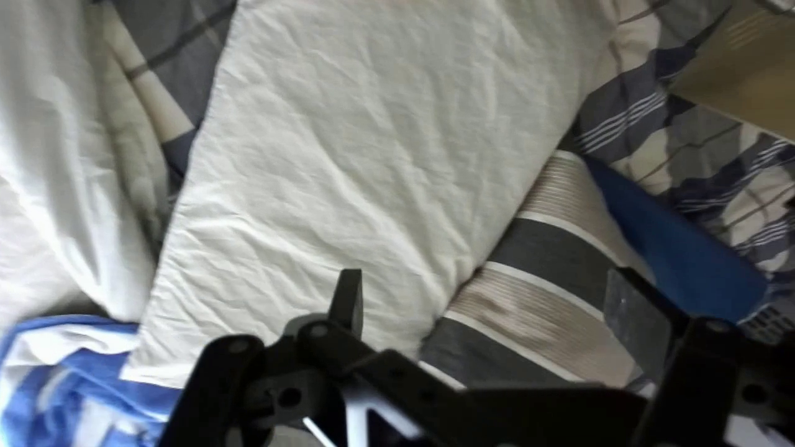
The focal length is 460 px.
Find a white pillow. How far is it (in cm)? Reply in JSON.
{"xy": [390, 115], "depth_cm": 49.2}
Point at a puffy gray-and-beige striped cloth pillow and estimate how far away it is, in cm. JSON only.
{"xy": [523, 333], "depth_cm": 56.0}
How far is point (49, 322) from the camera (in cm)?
58.5
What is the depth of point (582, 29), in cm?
52.2
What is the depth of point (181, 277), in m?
0.525
